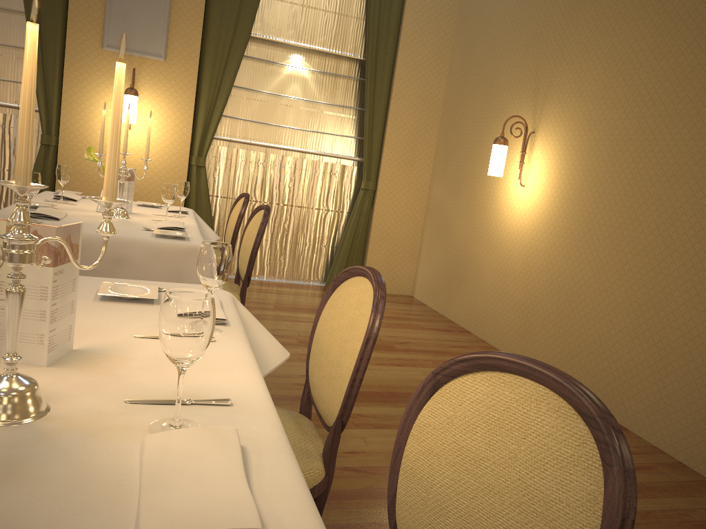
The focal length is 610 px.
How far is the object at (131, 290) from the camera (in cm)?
177.5
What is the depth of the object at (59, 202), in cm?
374.4
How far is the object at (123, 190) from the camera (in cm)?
368.9
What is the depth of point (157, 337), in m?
1.454
